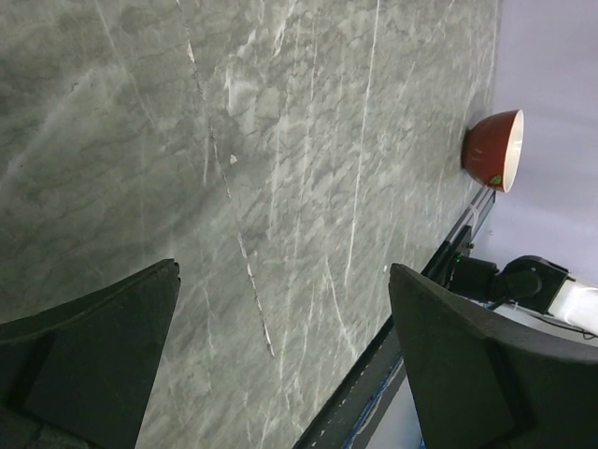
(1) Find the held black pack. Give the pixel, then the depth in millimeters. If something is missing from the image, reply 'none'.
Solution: none
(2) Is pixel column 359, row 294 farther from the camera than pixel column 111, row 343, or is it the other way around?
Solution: pixel column 359, row 294
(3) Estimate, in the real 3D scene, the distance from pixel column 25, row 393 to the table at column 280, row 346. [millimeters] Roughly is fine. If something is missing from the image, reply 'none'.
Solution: 215 mm
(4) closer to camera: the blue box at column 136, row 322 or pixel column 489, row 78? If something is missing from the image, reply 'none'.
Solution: none
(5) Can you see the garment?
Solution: no
